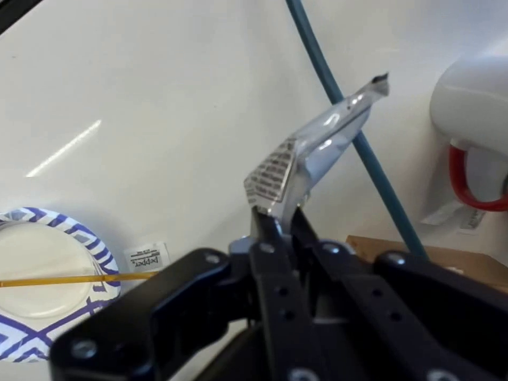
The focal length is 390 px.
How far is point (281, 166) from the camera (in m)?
0.146
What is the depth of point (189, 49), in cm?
29.6
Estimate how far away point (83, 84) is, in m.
0.295
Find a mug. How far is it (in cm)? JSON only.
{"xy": [486, 97], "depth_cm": 29.3}
